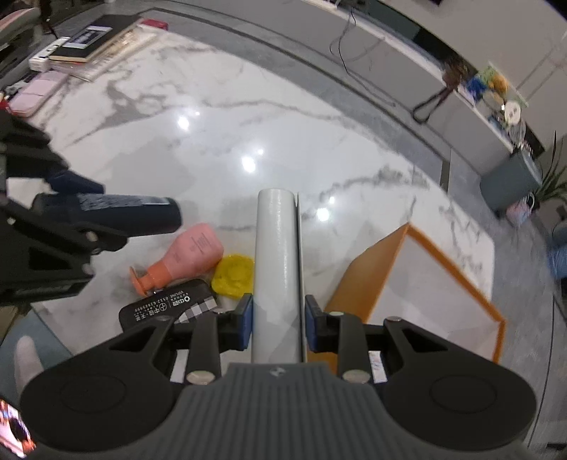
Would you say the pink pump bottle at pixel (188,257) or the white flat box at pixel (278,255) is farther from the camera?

the pink pump bottle

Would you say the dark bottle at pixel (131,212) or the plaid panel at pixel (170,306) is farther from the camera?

the plaid panel

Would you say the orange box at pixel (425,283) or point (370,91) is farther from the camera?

point (370,91)

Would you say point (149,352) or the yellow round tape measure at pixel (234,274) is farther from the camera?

the yellow round tape measure at pixel (234,274)

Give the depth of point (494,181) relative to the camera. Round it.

118 centimeters

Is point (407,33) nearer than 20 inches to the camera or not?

no

